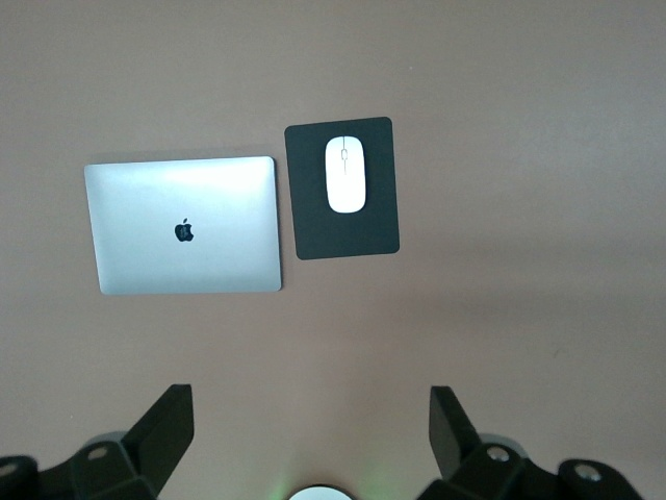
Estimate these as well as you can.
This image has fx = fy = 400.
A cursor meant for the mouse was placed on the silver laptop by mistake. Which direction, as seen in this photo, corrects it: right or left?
Right

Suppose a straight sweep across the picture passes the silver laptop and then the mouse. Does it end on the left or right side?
Right

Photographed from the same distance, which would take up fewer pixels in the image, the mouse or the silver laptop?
The mouse

